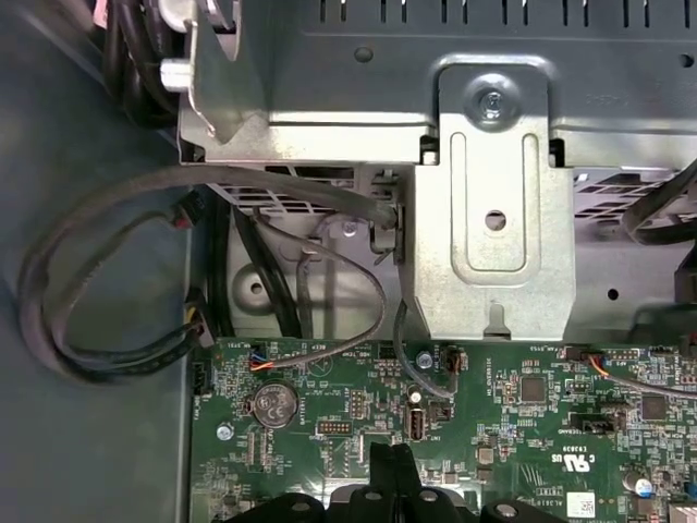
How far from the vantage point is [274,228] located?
222 mm

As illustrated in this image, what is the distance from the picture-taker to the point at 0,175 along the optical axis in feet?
0.316

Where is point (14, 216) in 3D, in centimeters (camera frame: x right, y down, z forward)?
(-7.9, -1.2, 10.0)

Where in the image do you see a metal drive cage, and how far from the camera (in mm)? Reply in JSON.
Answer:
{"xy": [490, 218], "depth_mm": 129}

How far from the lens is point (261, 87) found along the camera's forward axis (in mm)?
123

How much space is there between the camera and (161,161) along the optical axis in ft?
0.568

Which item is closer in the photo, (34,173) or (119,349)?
(34,173)

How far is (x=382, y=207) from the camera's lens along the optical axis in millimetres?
130

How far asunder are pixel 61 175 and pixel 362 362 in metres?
0.142

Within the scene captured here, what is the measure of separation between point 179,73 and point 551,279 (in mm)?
110

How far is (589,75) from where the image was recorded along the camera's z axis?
0.131 metres

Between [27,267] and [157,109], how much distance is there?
0.072 m

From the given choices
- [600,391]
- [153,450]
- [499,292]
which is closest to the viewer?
[499,292]

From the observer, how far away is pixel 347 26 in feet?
0.440

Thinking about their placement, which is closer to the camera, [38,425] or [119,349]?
[38,425]

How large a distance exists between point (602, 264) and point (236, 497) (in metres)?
0.217

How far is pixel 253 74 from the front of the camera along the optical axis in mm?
113

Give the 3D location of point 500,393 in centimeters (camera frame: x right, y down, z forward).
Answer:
(7.2, 6.1, 20.5)
